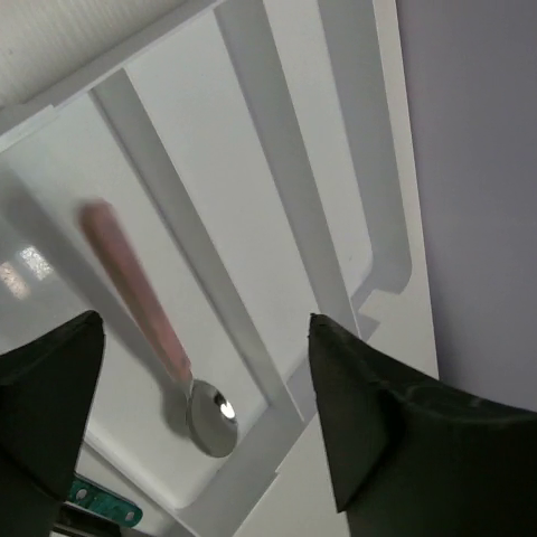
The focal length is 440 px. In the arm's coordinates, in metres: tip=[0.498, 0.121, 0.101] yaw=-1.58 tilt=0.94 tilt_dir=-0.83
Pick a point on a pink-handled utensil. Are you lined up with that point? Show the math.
Pink-handled utensil: pixel (212, 422)
Going straight down, the gripper lands at: (88, 272)
Error right in the picture ≈ 0.068 m
Error up in the picture ≈ -0.110 m
Picture right, in the arm's axes = (cos(yaw), sin(yaw)) = (cos(-1.58), sin(-1.58)) = (-0.009, -1.000)
Picture up, in the arm's axes = (-sin(yaw), cos(yaw)) = (1.000, -0.009)
Move = error right · picture right + error up · picture up = 0.068 · (-0.009, -1.000) + (-0.110) · (1.000, -0.009) = (-0.111, -0.067) m
Target = tip + move = (0.498, 0.121) + (-0.111, -0.067) = (0.387, 0.054) m
Length of the move = √((-0.111)² + (-0.067)²) = 0.130 m
Lined up (within 0.02 m)? 0.130 ≥ 0.02, so no
